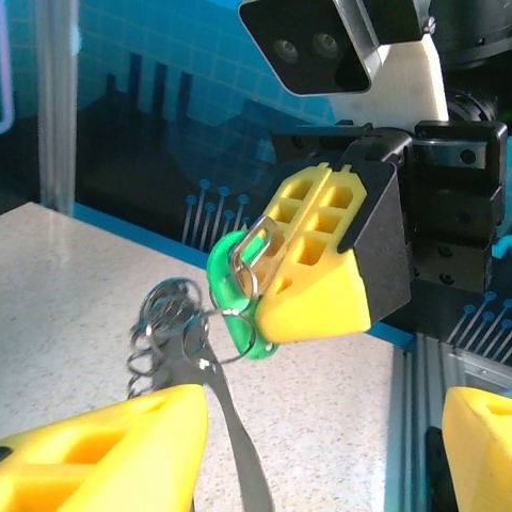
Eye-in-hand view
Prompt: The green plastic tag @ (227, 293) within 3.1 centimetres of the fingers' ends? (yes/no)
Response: No.

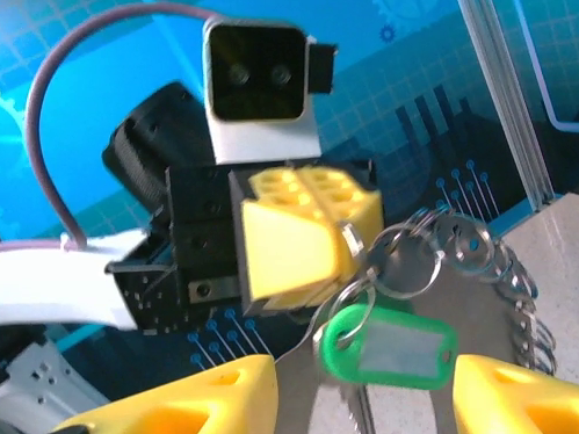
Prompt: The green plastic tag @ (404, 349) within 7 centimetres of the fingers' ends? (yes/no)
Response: Yes.

